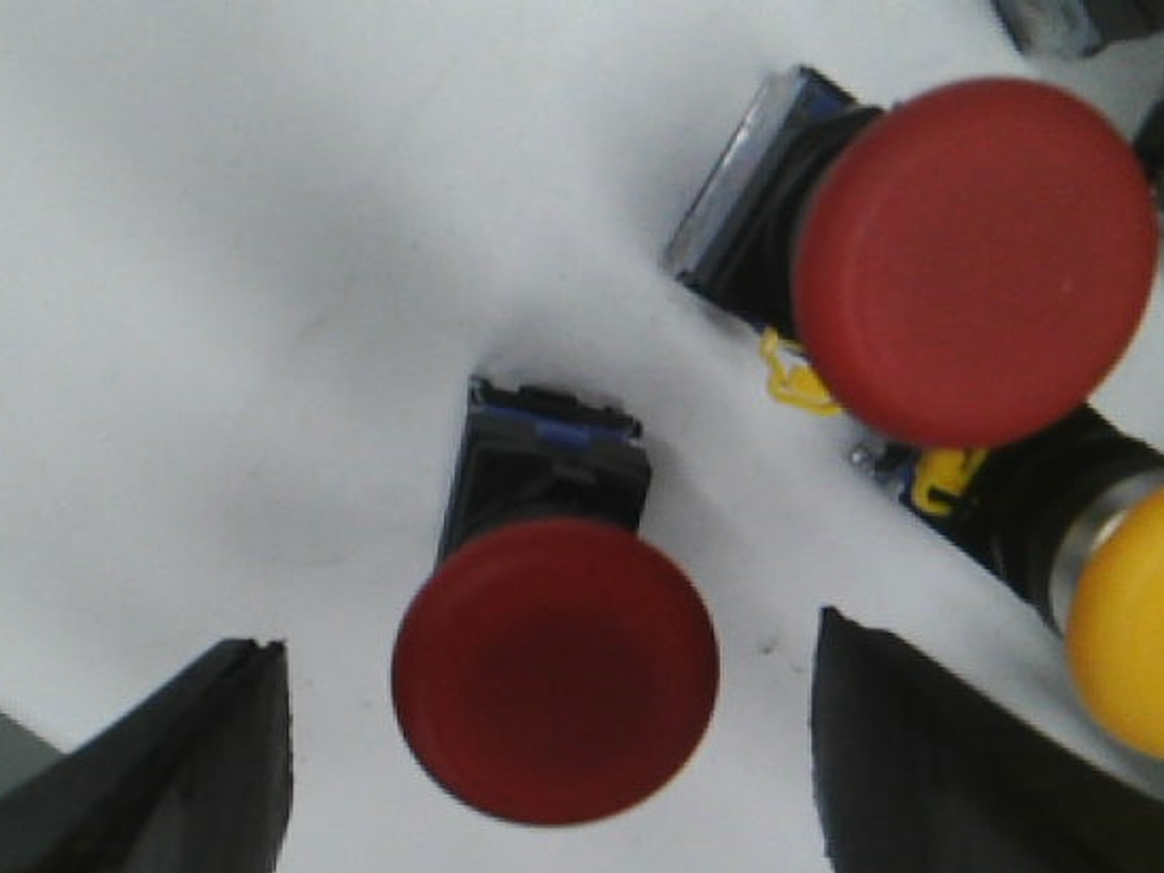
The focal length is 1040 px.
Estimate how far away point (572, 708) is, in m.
0.121
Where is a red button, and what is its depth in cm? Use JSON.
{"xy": [555, 657], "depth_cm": 11.9}
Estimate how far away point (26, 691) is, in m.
0.198
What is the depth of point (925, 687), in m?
0.101
